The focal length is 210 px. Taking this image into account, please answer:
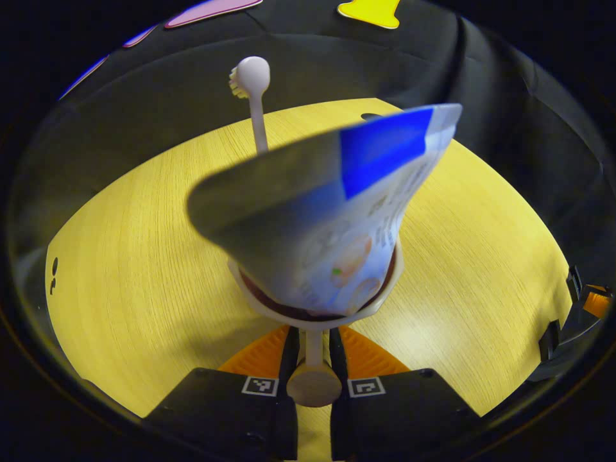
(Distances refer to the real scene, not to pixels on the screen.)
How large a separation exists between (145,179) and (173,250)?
0.671ft

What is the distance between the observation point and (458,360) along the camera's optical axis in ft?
0.415

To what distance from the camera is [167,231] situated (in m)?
0.218

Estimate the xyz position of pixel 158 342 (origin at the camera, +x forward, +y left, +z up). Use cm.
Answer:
(14.5, 16.3, -13.4)

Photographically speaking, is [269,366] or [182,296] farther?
[182,296]

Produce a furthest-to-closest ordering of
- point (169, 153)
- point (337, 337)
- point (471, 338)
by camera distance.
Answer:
point (169, 153) → point (471, 338) → point (337, 337)

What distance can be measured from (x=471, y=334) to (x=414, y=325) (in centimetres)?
8.1

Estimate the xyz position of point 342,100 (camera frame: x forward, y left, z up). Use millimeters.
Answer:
(389, -78, 350)

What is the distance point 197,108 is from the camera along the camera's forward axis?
26.2cm

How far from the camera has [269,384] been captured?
0.203ft

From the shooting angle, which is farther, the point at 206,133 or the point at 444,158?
the point at 206,133

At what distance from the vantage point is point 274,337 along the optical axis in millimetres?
114

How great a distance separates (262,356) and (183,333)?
126mm

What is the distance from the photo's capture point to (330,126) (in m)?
0.320

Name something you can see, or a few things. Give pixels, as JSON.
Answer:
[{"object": "cup", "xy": [317, 314]}, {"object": "toothbrush", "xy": [252, 96]}, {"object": "toothpaste", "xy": [330, 212]}, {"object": "table", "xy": [131, 256]}]

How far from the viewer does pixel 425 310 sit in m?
0.162

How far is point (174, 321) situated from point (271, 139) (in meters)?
0.320

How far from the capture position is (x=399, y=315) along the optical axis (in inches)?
6.39
